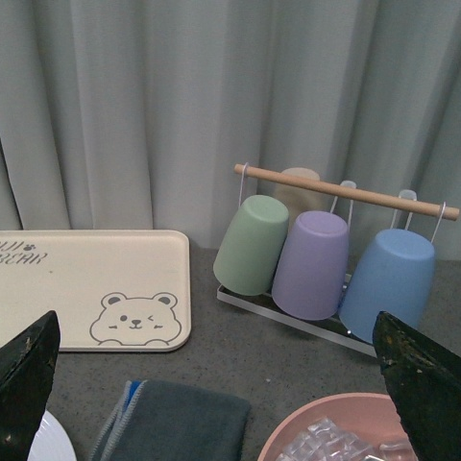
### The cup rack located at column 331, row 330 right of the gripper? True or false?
True

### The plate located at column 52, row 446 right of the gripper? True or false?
False

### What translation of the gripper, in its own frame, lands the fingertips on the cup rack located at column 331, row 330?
7.2 in right, 10.6 in down, 10.7 in forward.

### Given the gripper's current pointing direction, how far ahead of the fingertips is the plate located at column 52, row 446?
Approx. 4.7 in.

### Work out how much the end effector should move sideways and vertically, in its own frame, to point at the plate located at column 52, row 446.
4.7 in left, 10.2 in down.

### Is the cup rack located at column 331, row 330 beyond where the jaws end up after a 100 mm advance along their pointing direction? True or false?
True

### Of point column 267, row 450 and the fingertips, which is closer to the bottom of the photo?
Point column 267, row 450.

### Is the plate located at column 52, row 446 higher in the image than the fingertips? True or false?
False.

